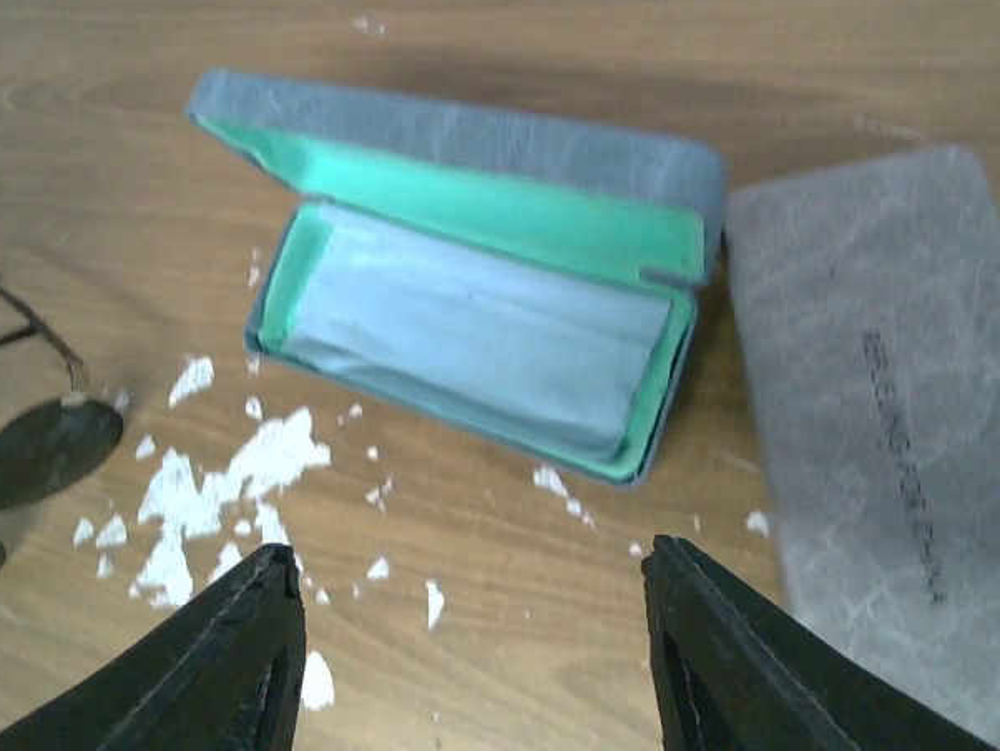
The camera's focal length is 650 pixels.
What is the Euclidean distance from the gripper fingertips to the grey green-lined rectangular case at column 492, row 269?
6.1 in

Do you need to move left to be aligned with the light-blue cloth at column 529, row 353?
no

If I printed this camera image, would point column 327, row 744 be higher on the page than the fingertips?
no

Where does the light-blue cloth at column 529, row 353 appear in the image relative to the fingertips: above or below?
above

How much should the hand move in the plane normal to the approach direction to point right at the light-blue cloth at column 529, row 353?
right by 0.8 in, then down by 1.1 in

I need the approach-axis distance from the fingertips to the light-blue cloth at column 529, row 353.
5.2 in

